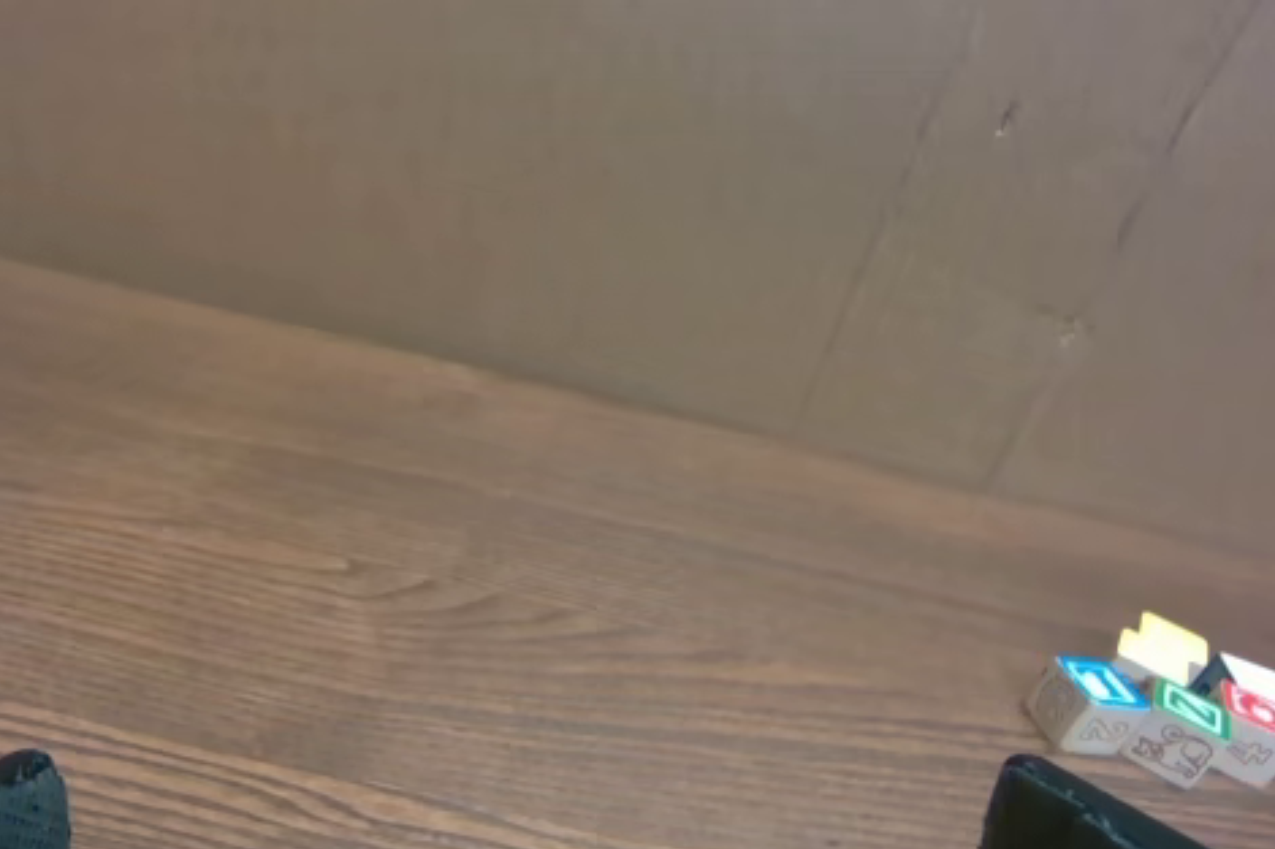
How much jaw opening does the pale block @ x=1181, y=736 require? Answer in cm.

3 cm

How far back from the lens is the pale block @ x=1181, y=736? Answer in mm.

381 mm

